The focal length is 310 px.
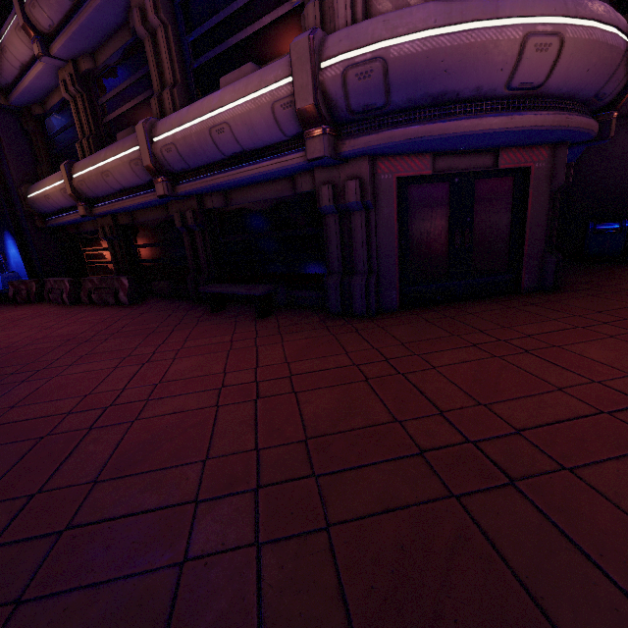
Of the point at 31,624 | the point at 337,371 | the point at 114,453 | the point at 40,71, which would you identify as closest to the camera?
the point at 31,624

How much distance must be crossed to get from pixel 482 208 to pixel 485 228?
40 cm

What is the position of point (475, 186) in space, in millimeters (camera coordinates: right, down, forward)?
(3207, -2525, 6238)

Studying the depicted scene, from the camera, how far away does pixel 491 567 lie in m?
1.69

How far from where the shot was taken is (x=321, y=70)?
4.76m

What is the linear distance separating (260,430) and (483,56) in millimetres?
5471

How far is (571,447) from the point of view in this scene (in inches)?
96.4

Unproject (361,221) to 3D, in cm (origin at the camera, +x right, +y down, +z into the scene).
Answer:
(90, -175, 593)

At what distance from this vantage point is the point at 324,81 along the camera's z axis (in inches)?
188

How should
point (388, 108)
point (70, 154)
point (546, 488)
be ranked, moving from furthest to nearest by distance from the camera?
1. point (70, 154)
2. point (388, 108)
3. point (546, 488)

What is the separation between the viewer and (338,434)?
2.88 m

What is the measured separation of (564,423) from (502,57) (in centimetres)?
465

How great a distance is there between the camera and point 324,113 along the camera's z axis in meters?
4.96

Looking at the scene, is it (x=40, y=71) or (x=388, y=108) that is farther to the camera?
(x=40, y=71)

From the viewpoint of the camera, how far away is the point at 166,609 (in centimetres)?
164

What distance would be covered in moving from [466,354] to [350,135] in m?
3.90

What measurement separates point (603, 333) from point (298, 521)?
4980 millimetres

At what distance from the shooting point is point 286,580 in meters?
1.72

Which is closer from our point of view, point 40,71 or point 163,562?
point 163,562

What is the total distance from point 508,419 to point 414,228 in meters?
4.32

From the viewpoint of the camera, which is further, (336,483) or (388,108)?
(388,108)

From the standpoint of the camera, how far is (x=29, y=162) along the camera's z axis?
13.4m

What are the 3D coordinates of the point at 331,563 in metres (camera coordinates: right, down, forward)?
(0.10, 1.42, 1.79)
